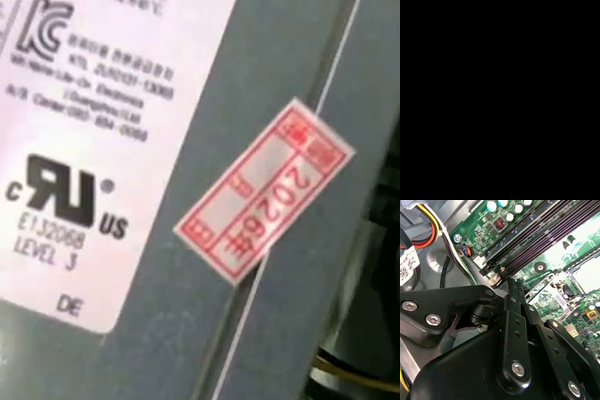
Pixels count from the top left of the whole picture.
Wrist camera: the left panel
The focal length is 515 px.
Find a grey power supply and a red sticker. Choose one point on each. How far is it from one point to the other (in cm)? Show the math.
Grey power supply: at (57, 387), depth ≈ 4.1 cm
Red sticker: at (264, 188), depth ≈ 4.2 cm
Offset in the image plane ≈ 2.3 cm
Depth offset = 4.2 - 4.1 = 0.1 cm
Straight-line distance = √(offset in the image plane² + depth offset²) = √(2.3² + 0.1²) = 2.3 cm
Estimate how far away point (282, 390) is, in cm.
4.2
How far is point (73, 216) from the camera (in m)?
0.042
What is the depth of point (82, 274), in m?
0.042
